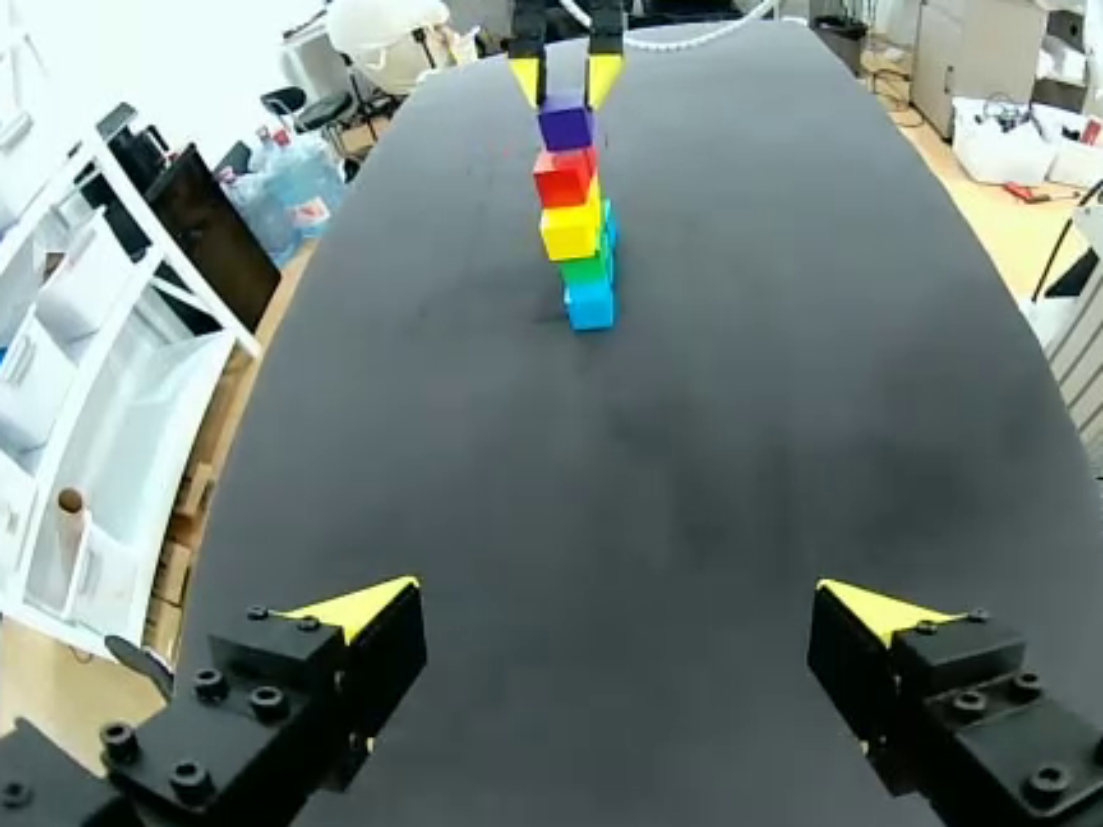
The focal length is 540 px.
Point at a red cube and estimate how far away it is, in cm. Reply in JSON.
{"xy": [565, 174], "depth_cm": 32.5}
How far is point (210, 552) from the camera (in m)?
0.34
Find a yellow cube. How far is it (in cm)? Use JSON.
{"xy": [570, 228], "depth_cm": 34.0}
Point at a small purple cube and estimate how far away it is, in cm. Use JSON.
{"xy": [565, 118], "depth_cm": 31.5}
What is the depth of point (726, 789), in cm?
21.4
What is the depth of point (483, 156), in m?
0.59
